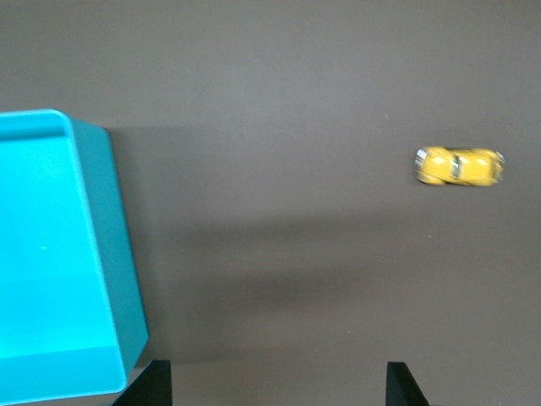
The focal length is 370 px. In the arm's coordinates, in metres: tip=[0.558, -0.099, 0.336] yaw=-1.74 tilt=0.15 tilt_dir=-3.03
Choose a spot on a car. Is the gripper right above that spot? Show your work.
Car: pixel (442, 165)
Where the gripper would land: (284, 216)
Error right in the picture ≈ 0.201 m
Error up in the picture ≈ 0.068 m
Picture right, in the arm's axes = (cos(yaw), sin(yaw)) = (cos(-1.74), sin(-1.74)) = (-0.168, -0.986)
Picture up, in the arm's axes = (-sin(yaw), cos(yaw)) = (0.986, -0.168)
Move = error right × picture right + error up × picture up = 0.201 × (-0.168, -0.986) + 0.068 × (0.986, -0.168) = (0.033, -0.210) m
Target = tip + move = (0.558, -0.099) + (0.033, -0.210) = (0.591, -0.309) m
Distance to move = √(0.033² + (-0.210)²) = 0.213 m
Lined up (within 0.02 m)? 0.213 ≥ 0.02, so no
